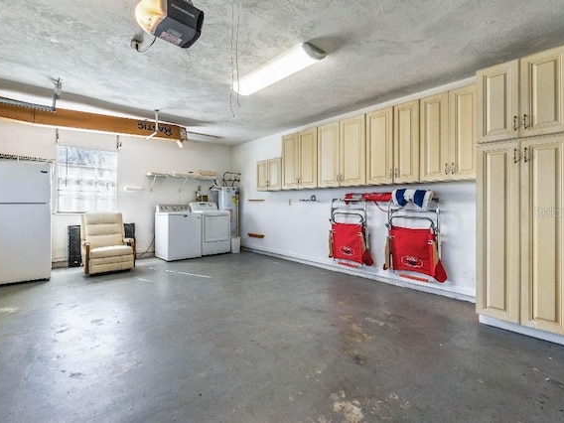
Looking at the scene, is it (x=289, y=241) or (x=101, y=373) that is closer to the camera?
(x=101, y=373)

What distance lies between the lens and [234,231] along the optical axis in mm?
7086

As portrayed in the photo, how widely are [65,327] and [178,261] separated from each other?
9.94 feet

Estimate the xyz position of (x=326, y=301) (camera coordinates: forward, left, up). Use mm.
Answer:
(3407, -540, -1114)

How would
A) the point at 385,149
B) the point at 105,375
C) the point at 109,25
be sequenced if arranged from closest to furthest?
the point at 105,375
the point at 109,25
the point at 385,149

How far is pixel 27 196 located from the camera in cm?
394

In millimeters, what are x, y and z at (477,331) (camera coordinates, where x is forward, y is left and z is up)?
(2651, -1839, -1132)

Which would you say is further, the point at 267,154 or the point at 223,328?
the point at 267,154

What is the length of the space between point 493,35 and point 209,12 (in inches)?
98.7

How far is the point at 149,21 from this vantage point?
5.40 ft

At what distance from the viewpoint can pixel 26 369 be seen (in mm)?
1883

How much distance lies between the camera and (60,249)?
4949 mm

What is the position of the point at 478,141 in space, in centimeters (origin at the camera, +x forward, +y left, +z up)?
(275, -192, 69)

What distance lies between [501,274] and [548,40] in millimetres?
2223

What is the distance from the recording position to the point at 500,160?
2623mm

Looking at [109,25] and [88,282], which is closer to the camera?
[109,25]

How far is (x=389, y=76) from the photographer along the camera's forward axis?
11.0ft

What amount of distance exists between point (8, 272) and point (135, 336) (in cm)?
298

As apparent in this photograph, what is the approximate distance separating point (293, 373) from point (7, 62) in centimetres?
420

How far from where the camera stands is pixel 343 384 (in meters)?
1.81

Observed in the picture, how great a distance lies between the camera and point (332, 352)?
2.20 m

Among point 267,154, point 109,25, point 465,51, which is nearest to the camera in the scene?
point 109,25

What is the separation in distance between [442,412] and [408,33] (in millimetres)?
2880
